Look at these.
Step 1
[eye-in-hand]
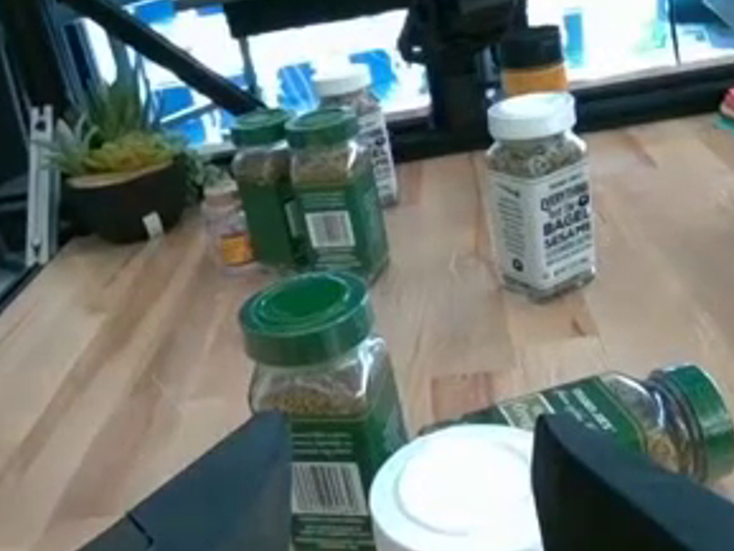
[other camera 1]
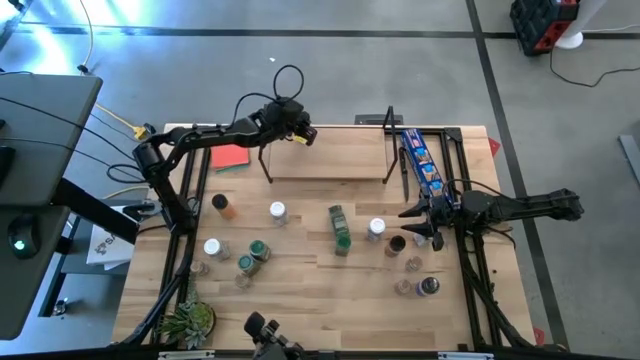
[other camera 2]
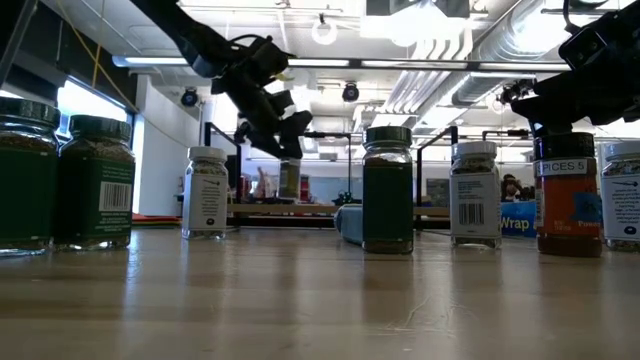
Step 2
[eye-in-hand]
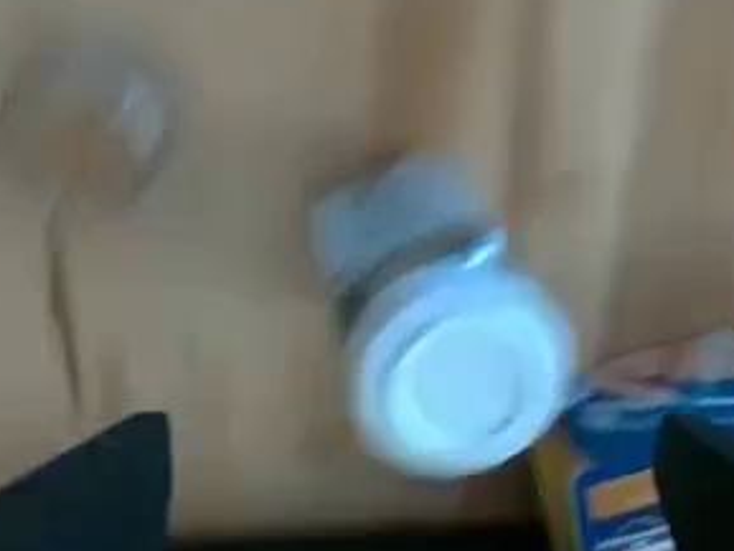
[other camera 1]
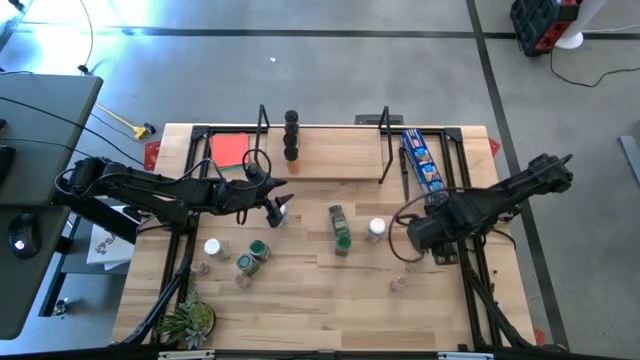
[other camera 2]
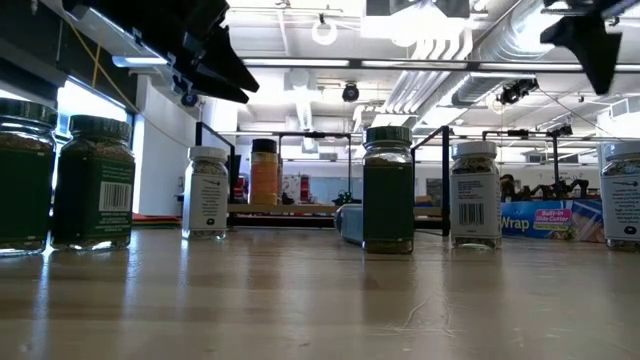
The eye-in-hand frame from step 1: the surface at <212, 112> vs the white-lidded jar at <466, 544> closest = white-lidded jar at <466, 544>
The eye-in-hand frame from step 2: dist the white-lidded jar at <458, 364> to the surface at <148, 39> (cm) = 14.0
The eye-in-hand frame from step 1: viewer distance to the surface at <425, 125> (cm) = 76.9
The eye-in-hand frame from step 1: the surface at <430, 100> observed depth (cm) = 75.5
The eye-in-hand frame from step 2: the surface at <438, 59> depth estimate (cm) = 25.5
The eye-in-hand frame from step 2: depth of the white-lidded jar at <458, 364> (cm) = 16.9
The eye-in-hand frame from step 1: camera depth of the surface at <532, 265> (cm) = 45.9
